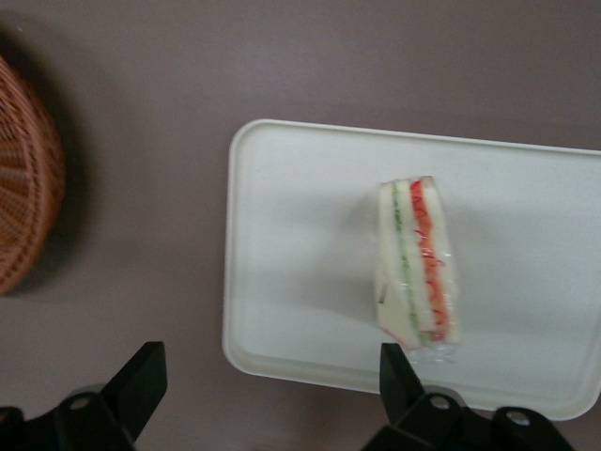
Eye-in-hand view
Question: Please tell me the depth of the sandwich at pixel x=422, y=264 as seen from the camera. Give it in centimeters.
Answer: 26.3 centimeters

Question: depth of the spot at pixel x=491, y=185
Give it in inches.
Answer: 12.6 inches

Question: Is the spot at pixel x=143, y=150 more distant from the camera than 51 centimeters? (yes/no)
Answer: No

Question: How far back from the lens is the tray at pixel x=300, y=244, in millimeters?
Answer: 356 millimeters

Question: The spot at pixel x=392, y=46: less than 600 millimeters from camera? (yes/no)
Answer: Yes

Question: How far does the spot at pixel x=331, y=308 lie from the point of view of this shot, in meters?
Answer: 0.370 meters

